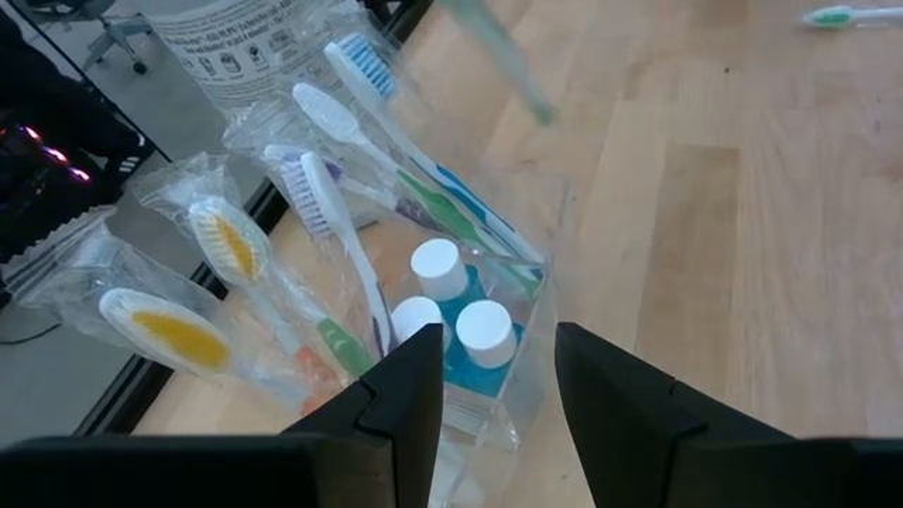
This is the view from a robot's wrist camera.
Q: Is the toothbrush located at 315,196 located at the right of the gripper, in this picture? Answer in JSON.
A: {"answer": false}
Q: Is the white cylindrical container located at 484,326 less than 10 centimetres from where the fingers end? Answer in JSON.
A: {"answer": true}
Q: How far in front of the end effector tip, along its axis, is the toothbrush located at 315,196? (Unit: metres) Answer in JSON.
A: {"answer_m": 0.066}
